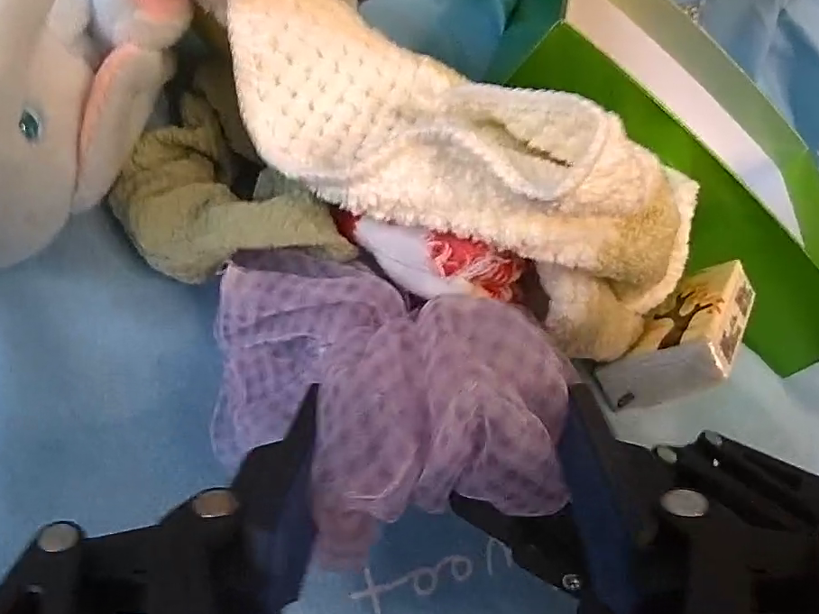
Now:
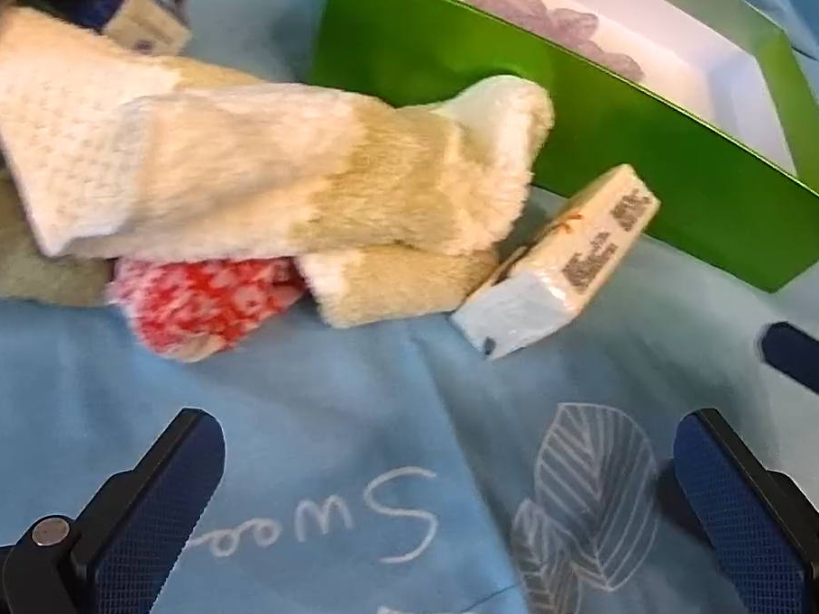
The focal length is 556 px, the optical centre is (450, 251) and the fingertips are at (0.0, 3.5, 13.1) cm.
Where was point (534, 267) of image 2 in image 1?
[706, 338]
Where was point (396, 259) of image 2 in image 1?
[611, 301]
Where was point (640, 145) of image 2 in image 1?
[729, 240]
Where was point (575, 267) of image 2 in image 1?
[725, 342]
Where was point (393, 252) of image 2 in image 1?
[611, 294]
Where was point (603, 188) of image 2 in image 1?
[730, 278]
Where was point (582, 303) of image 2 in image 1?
[727, 374]
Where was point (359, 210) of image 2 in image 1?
[646, 246]
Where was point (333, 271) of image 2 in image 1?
[579, 299]
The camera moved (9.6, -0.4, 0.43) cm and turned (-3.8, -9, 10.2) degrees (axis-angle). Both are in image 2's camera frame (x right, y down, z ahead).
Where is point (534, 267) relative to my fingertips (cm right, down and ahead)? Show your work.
In image 1: (706, 338)
Lens distortion: too large to triangulate
Estimated depth ~ 15.9 cm
Right of the camera = (x - centre x) * depth / focal length = (534 - 450) * 15.9 / 556 = 2.4 cm
Down from the camera = (y - centre y) * depth / focal length = (267 - 251) * 15.9 / 556 = 0.5 cm
Offset = (right, down, depth) - fingertips = (2.4, 0.5, 15.9) - (0.0, 3.5, 13.1) = (2.4, -3.0, 2.8) cm
Would closing now pinch that exact spot? no
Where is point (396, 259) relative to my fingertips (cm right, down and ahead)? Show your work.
In image 1: (611, 301)
Lens distortion: small
With the camera's turn undone = (611, 301) rotated by (3.8, 9, -10.2) degrees = (714, 227)
Shift in x = 714 - 396 = 318 px
Pixels from centre = 714 - 450 = 264 px
Depth = (focal length * move right - pixels from centre * move ahead) / shift = (556 * 9.6 - 264 * 0.43) / 318 = (5337.6 - 113.52) / 318 = 5224.08 / 318 = 16.4 cm
Right of the camera = (x - centre x) * depth / focal length = (396 - 450) * 16.4 / 556 = -1.6 cm
Down from the camera = (y - centre y) * depth / focal length = (259 - 251) * 16.4 / 556 = 0.2 cm
Offset = (right, down, depth) - fingertips = (-1.6, 0.2, 16.4) - (0.0, 3.5, 13.1) = (-1.6, -3.3, 3.3) cm
Would closing now pinch that exact spot? no
